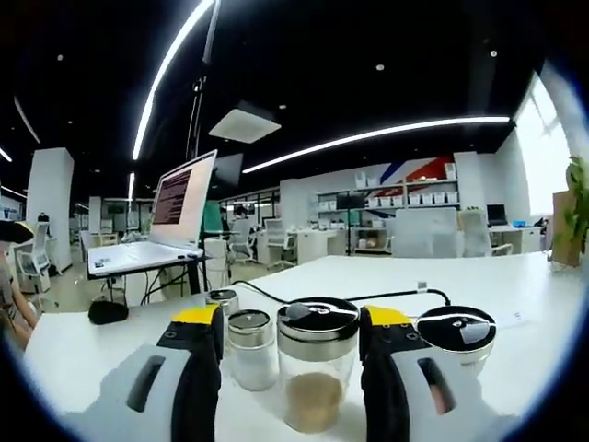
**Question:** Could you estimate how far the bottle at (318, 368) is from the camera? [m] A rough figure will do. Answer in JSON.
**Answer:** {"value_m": 0.09}

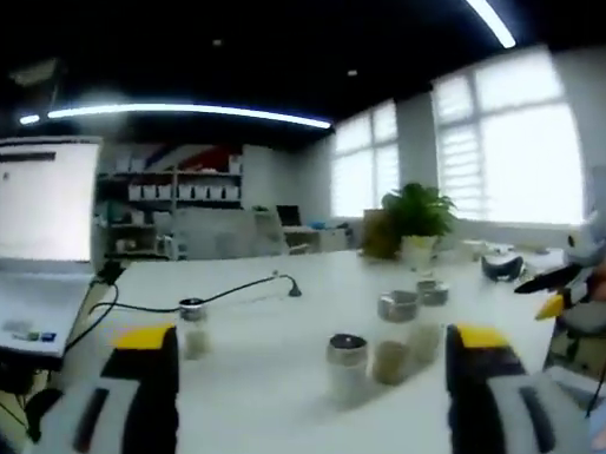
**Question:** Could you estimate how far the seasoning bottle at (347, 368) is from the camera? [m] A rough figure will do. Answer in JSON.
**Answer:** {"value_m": 0.23}

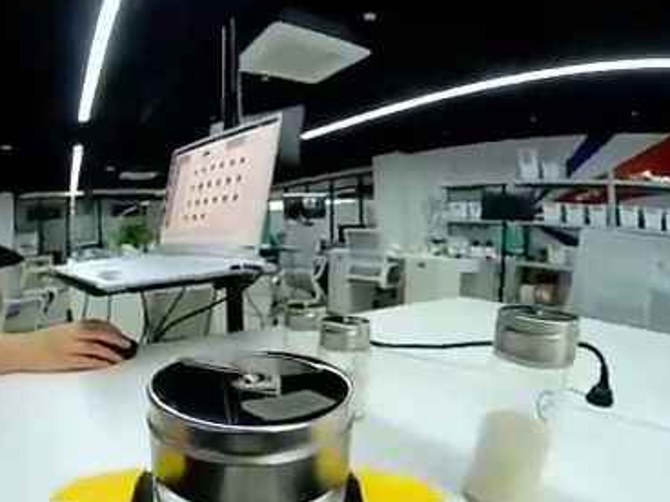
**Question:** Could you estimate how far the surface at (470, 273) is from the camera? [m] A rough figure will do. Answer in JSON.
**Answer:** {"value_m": 3.79}

